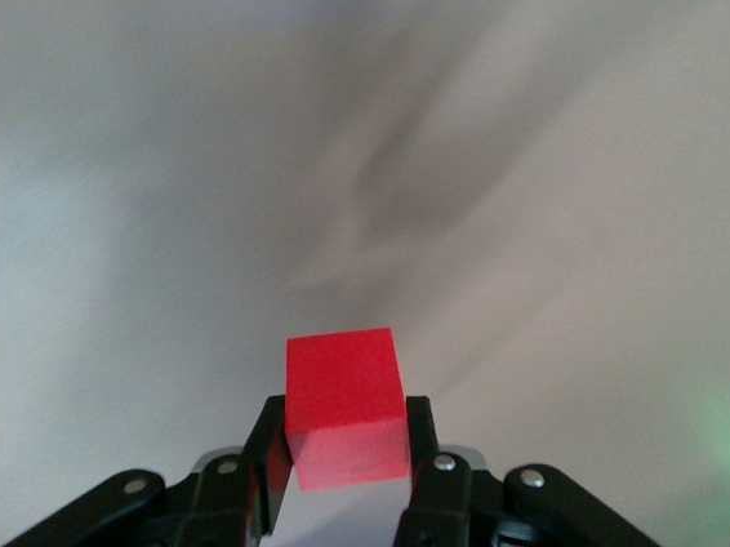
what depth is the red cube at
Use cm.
14.7 cm.
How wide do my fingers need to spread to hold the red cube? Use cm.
About 3.5 cm.
